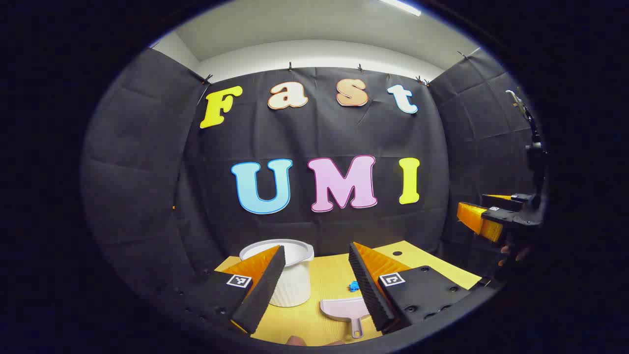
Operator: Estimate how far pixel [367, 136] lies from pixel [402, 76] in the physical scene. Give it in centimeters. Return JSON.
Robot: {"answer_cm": 67.0}
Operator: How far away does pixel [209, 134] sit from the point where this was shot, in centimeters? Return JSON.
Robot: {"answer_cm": 71.0}
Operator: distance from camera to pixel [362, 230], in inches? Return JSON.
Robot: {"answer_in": 28.5}
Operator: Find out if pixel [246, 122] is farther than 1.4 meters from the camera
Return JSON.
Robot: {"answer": false}
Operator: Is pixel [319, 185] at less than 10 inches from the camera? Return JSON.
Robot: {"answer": false}
